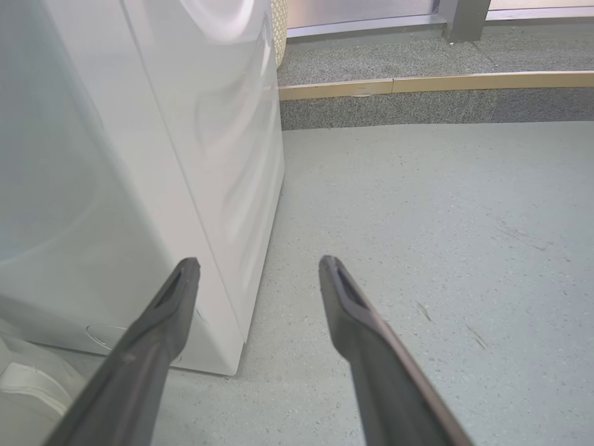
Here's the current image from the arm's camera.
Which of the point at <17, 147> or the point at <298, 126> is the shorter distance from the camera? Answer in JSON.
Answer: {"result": "point at <17, 147>"}
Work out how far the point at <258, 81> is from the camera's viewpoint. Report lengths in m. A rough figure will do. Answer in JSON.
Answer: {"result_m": 0.39}
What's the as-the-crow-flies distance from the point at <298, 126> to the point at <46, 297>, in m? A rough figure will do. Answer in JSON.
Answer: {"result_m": 0.62}
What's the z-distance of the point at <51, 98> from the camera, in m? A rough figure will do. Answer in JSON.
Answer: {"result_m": 0.11}
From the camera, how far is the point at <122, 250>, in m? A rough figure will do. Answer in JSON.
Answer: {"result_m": 0.18}
